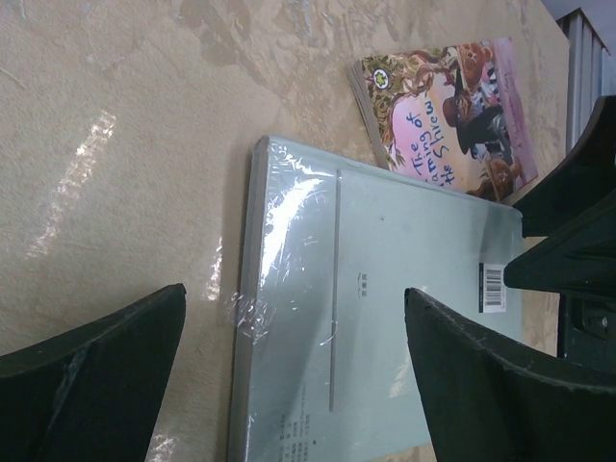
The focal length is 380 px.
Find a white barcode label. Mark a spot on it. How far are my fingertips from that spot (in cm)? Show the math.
Where the fingertips would meet: pixel (293, 296), depth ≈ 14.8 cm
White barcode label: pixel (493, 302), depth ≈ 25.1 cm
Forward = object depth - fingertip depth = 25.1 - 14.8 = 10.3 cm
Right of the fingertips ≈ 12.9 cm
Down from the fingertips ≈ 2.2 cm
Straight-line distance = sqrt(forward^2 + right^2 + down^2) = sqrt(10.3^2 + 12.9^2 + 2.2^2) = 16.7 cm
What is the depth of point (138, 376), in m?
0.108
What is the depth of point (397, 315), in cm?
19.9
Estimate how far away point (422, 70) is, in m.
0.255
